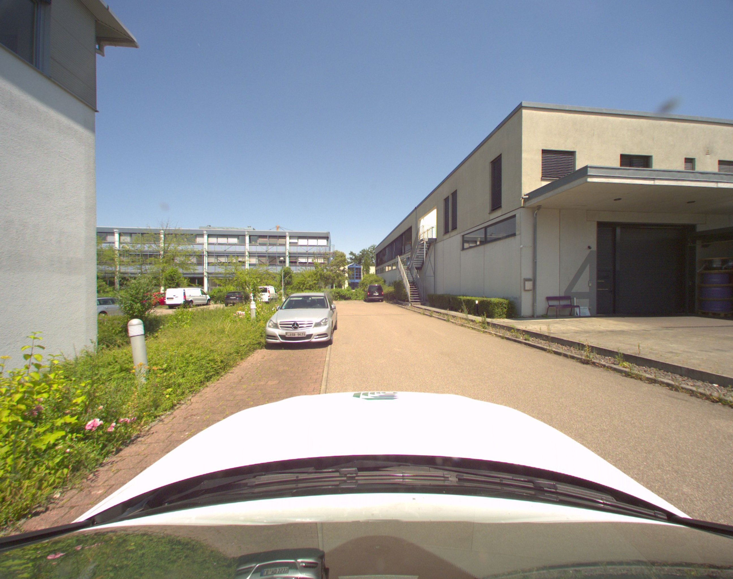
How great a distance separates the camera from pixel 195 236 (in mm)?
41059

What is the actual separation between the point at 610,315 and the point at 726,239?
23.4ft

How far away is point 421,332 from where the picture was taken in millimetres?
9685

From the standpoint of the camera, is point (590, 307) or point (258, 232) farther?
point (258, 232)

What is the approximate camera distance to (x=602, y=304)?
12.7 m

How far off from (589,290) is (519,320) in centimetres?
407

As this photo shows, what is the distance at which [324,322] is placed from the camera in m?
7.44

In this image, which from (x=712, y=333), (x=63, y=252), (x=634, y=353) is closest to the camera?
(x=634, y=353)

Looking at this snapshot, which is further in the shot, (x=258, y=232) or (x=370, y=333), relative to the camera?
(x=258, y=232)

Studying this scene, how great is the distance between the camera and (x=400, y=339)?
8.31m

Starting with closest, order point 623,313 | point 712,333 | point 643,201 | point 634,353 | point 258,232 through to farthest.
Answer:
point 634,353, point 712,333, point 643,201, point 623,313, point 258,232

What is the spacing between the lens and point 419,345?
740cm

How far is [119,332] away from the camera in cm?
1294

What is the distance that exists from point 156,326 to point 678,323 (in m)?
20.2

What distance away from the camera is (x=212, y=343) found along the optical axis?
5.45m

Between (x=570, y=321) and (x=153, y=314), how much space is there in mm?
17825

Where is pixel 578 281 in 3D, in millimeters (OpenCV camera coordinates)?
(9144, -268, 12121)

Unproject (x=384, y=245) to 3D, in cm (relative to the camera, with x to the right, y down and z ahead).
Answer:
(221, -701, 4617)

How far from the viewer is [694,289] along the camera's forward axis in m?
12.8

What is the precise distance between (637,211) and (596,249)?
2.68m

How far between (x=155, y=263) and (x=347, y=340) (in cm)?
3541

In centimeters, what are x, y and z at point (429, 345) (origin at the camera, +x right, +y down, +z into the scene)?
(158, 155, 743)

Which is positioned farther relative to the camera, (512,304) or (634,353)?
(512,304)
